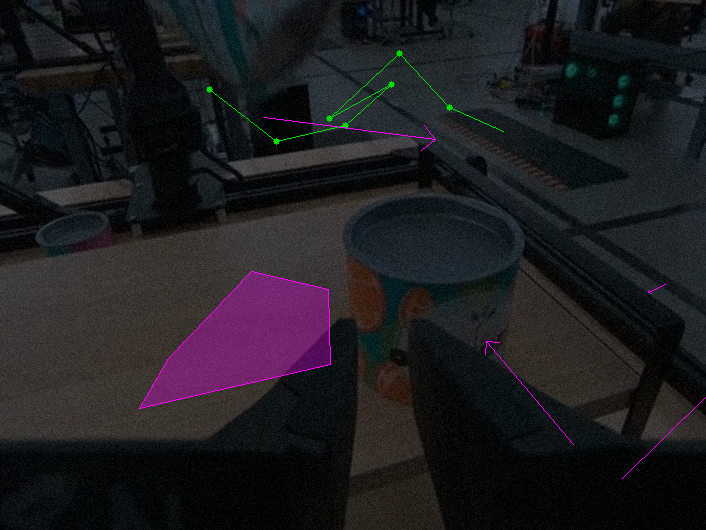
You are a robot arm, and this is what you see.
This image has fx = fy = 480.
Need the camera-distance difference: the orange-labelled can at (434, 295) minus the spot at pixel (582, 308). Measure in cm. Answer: -7.4 cm
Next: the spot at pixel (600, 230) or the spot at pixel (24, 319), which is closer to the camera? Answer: the spot at pixel (24, 319)
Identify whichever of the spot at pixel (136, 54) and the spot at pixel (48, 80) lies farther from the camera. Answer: the spot at pixel (48, 80)
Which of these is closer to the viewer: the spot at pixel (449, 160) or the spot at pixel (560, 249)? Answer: the spot at pixel (560, 249)
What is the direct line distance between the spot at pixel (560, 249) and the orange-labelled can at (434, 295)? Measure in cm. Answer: 9.9 cm
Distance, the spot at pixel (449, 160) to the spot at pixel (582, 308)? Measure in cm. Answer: 12.2 cm
